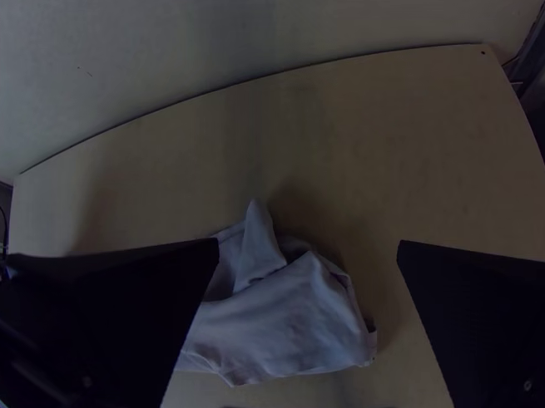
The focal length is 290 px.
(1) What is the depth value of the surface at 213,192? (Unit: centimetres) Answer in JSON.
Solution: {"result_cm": 37.6}
